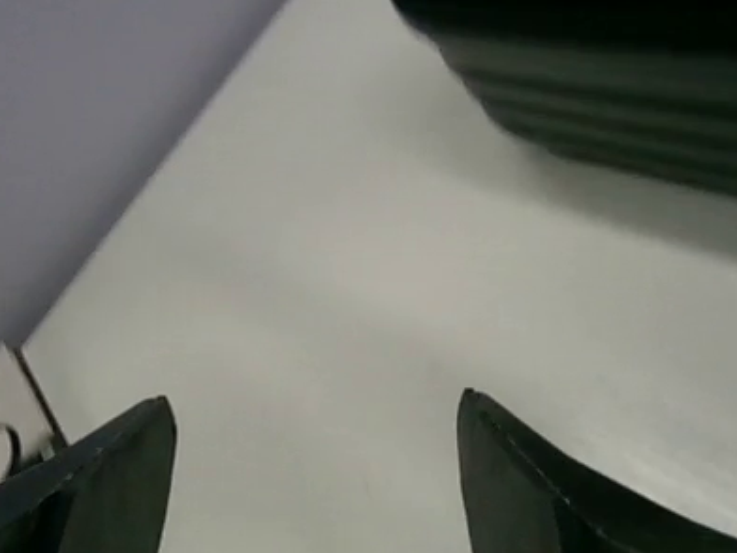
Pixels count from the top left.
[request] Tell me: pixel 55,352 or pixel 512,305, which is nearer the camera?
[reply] In this photo, of pixel 55,352 and pixel 512,305, the one closer to the camera is pixel 512,305.
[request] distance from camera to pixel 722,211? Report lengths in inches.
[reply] The distance between the lens and pixel 722,211 is 11.2 inches.
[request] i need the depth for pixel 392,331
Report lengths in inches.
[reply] In this image, the depth of pixel 392,331 is roughly 14.0 inches.
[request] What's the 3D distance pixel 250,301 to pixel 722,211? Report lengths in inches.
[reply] A string stretched from pixel 250,301 to pixel 722,211 would measure 10.2 inches.
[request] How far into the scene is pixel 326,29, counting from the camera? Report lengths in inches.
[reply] Pixel 326,29 sits 22.6 inches from the camera.
